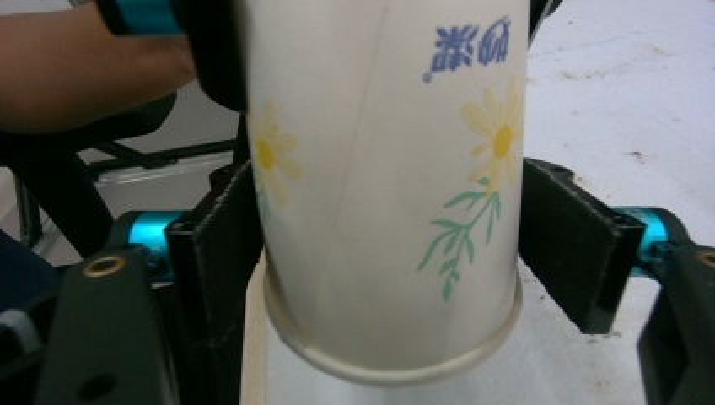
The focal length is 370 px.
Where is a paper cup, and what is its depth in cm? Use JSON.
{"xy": [385, 80], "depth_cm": 6.4}
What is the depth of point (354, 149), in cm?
6.9
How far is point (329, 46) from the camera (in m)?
0.063
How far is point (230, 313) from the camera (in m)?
0.083
